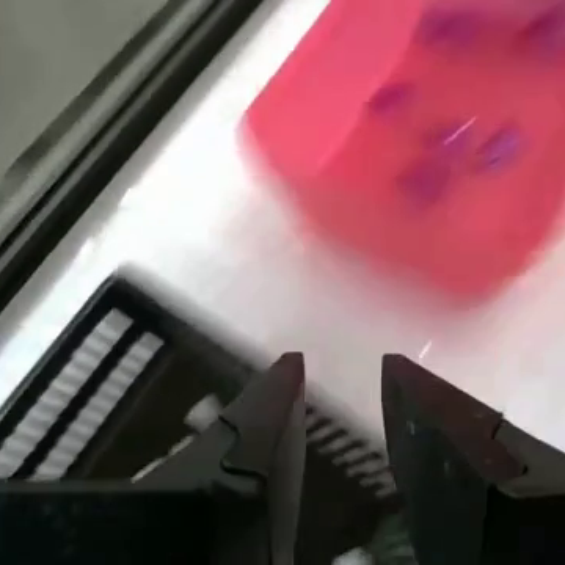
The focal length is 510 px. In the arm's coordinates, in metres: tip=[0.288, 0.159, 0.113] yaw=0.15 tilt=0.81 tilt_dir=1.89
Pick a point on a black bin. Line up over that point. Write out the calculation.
Black bin: pixel (90, 410)
Going straight down, the gripper lands at: (369, 442)
Error right in the picture ~ -0.120 m
Error up in the picture ~ 0.017 m
Picture right, in the arm's axes = (cos(yaw), sin(yaw)) = (cos(0.15), sin(0.15)) = (0.989, 0.149)
Picture up, in the arm's axes = (-sin(yaw), cos(yaw)) = (-0.149, 0.989)
Move = error right * picture right + error up * picture up = -0.120 * (0.989, 0.149) + 0.017 * (-0.149, 0.989) = (-0.121, -0.001) m
Goal = tip + move = (0.288, 0.159) + (-0.121, -0.001) = (0.167, 0.158) m
Length of the move = sqrt((-0.121)**2 + (-0.001)**2) = 0.121 m
Lined up already (within 0.02 m)? 0.121 >= 0.02, so no
